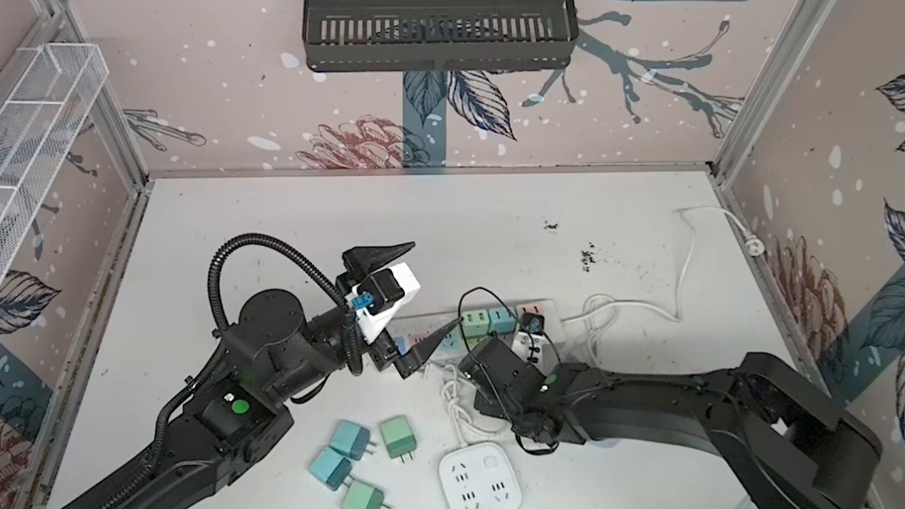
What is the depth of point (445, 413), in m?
0.904
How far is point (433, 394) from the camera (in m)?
0.928
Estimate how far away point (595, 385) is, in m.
0.630
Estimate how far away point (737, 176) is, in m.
1.246
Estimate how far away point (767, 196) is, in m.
1.124
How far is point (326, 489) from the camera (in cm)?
84.5
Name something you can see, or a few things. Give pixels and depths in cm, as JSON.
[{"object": "teal charger plug", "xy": [353, 440], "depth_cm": 86.1}, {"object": "white square socket cube", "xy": [480, 482], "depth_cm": 82.4}, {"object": "teal charger plug", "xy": [332, 468], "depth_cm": 84.0}, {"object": "white power strip cable", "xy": [755, 246], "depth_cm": 114.4}]
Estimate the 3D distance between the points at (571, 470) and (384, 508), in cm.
26.8
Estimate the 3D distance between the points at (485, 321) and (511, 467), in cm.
20.7
